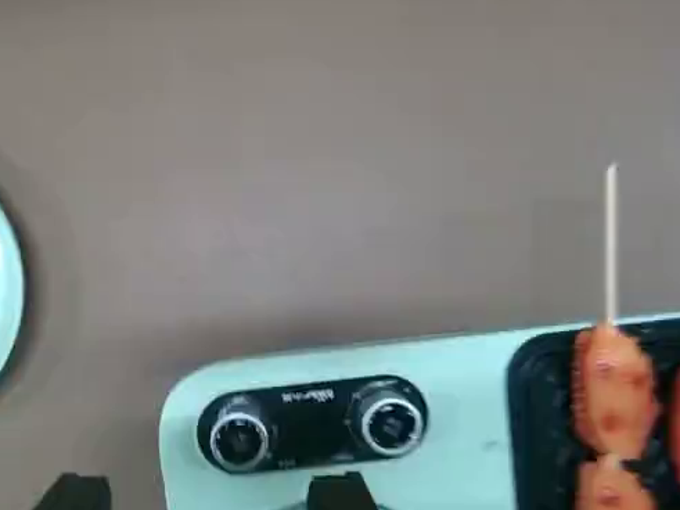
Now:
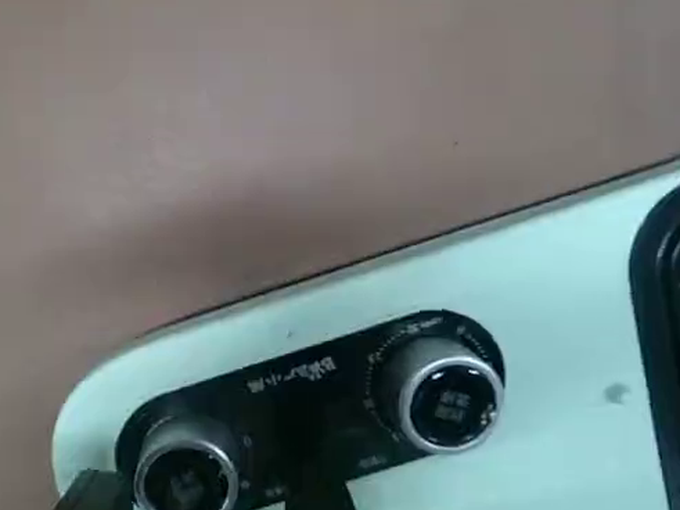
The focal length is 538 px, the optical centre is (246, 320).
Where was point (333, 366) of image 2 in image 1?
[332, 395]
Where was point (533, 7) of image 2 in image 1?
[486, 218]
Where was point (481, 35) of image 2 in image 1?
[453, 227]
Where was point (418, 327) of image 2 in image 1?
[383, 383]
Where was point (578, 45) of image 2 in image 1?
[509, 244]
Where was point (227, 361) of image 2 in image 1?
[274, 380]
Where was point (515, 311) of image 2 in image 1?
[438, 385]
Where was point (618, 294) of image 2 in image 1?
[497, 388]
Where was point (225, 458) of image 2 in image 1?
[264, 432]
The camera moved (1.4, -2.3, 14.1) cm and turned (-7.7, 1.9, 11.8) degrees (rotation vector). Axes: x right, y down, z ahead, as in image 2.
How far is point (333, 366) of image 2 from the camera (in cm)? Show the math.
Match in image 1: (332, 395)
Lens distortion: small
Without the rotation = (332, 395) rotated by (7.7, -1.9, -11.8) degrees = (319, 305)
Disparity in y = 305 - 366 = -61 px
Pixels from centre = 305 - 320 = -15 px
Depth = (focal length * move down - pixels from centre * move ahead) / disparity = (538 * (-2.3) - (-15) * 14.1) / (-61) = (-1237.4 - (-211.5)) / (-61) = -1025.9 / (-61) = 16.8 cm
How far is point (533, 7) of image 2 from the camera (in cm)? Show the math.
Match in image 1: (486, 218)
Lens distortion: small
Without the rotation = (486, 218) rotated by (7.7, -1.9, -11.8) degrees = (440, 96)
Disparity in x = 440 - 533 = -93 px
Pixels from centre = 440 - 246 = 194 px
Depth = (focal length * move right - pixels from centre * move ahead) / disparity = (538 * 1.4 - 194 * 14.1) / (-93) = (753.2 - 2735.4) / (-93) = -1982.2 / (-93) = 21.3 cm
